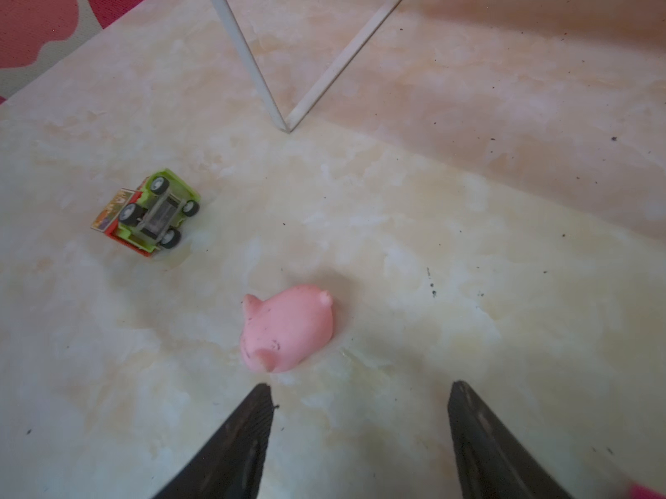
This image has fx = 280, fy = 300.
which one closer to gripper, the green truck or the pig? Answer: The pig
